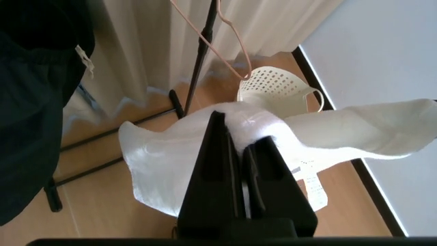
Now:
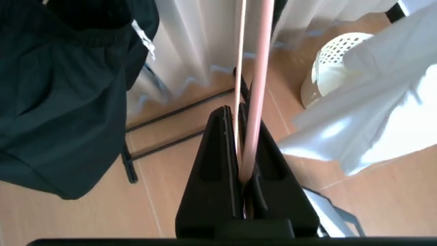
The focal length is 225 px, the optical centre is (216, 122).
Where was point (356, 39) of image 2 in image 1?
[270, 71]
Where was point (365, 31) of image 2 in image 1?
[278, 66]
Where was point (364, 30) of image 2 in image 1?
[278, 65]
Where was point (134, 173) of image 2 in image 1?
[59, 201]
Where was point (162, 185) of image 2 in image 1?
[93, 210]
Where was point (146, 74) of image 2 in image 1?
[79, 94]
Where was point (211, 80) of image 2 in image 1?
[147, 102]
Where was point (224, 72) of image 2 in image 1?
[160, 94]
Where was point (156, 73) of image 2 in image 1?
[89, 93]
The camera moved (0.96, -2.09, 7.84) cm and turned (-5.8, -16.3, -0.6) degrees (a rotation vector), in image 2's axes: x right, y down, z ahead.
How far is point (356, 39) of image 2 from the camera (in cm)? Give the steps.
Same point in image 1: (270, 71)
Lens distortion: small
With the camera's turn undone = (270, 71) rotated by (5.8, 16.3, 0.6) degrees = (349, 39)
Shift in x = 349 - 356 = -7 px, too small to triangulate
Depth by eye ~ 100.9 cm
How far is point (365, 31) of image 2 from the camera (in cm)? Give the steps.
Same point in image 1: (278, 66)
Lens distortion: small
With the camera's turn undone = (278, 66) rotated by (5.8, 16.3, 0.6) degrees = (360, 33)
Shift in x = 360 - 365 = -5 px, too small to triangulate
Depth by eye ~ 130.8 cm
